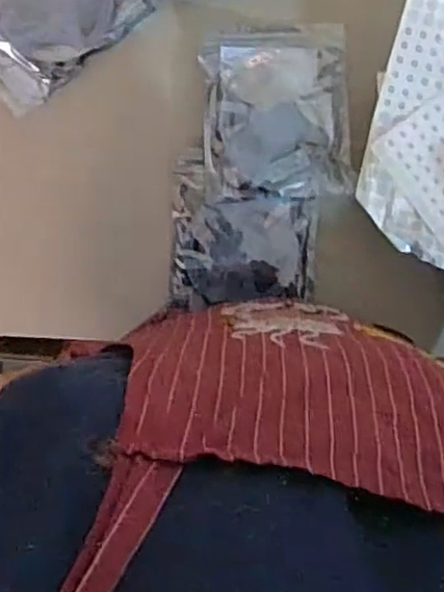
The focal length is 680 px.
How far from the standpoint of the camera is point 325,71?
57.1 cm

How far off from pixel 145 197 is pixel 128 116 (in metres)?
0.070

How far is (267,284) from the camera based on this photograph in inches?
22.98

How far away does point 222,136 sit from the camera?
56.3 centimetres

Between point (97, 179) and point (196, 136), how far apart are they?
0.300 ft

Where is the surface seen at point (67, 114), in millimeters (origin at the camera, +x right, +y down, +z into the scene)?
(-130, -151, 559)

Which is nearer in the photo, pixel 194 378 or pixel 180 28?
pixel 194 378

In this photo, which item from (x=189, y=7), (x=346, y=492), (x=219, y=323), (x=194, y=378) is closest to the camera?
(x=346, y=492)

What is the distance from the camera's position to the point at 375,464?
303 millimetres

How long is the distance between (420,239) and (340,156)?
9.8 cm

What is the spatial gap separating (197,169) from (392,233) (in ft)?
0.572

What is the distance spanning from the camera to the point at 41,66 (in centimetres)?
54.8

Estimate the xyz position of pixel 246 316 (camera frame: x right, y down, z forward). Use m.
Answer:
(0.016, 0.013, 0.434)

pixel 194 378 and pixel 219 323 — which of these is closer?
pixel 194 378

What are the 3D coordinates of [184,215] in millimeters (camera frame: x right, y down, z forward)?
(-32, -69, 581)

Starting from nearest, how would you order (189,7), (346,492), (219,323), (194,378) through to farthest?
(346,492) → (194,378) → (219,323) → (189,7)

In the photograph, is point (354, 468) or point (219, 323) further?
point (219, 323)

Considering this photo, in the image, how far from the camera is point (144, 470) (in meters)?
0.270

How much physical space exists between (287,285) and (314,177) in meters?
0.097

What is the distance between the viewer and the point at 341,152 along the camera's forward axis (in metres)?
0.575

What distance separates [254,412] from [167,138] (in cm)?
32.6

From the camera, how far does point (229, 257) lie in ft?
1.899

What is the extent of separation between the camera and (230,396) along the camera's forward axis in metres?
0.321
